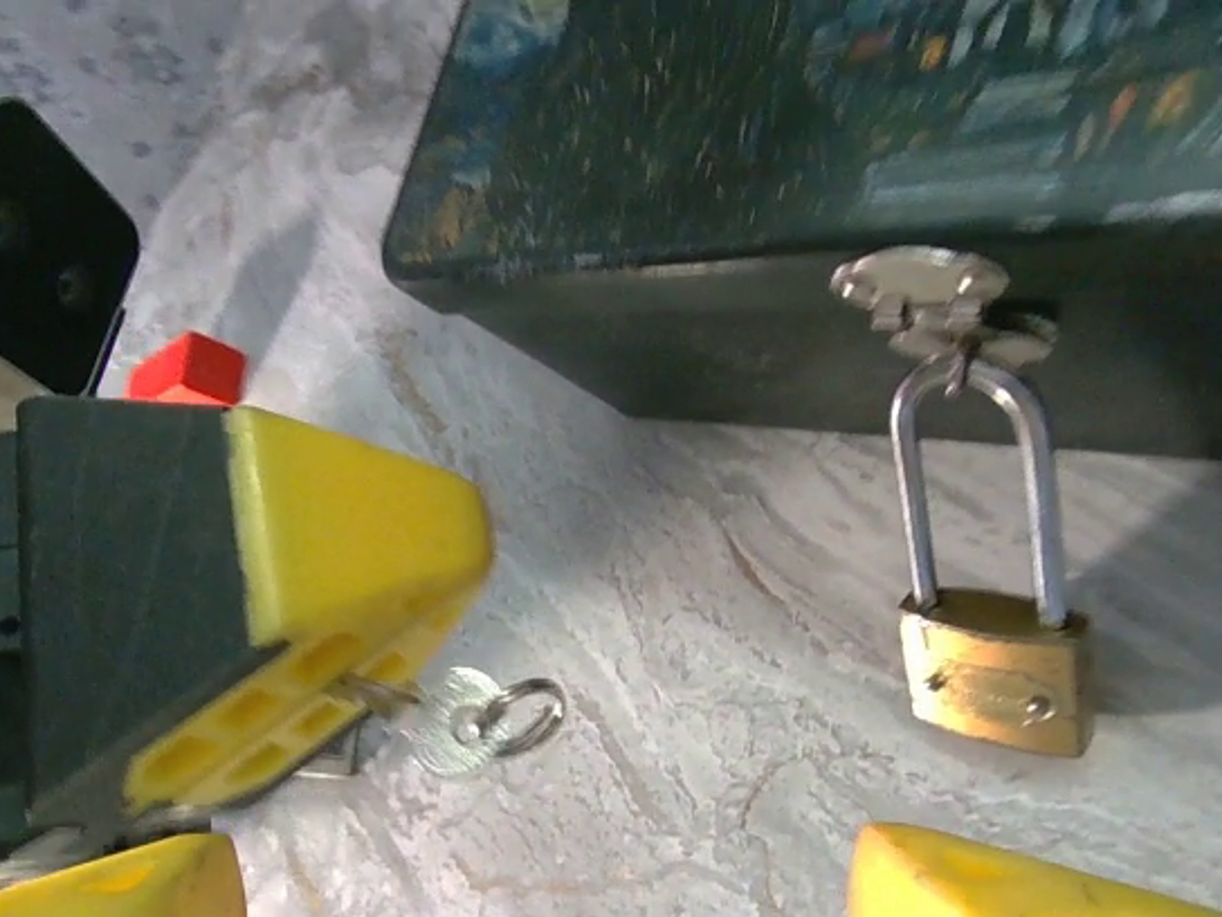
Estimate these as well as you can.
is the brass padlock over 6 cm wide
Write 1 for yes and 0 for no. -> 0
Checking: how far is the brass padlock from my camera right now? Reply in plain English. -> I'd estimate 14.9 cm.
